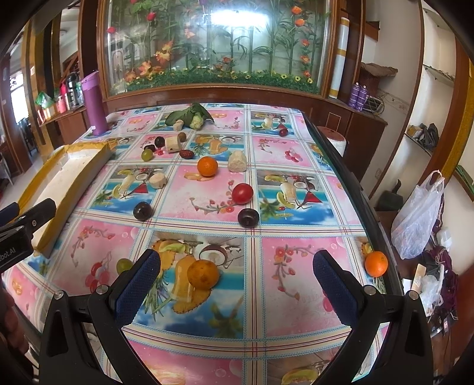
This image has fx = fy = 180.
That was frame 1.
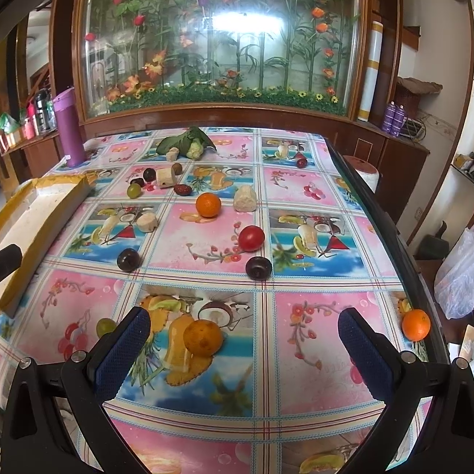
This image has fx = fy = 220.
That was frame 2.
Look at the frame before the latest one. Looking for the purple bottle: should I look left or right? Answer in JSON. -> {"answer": "right"}
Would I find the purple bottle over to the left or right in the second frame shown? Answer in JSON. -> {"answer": "right"}
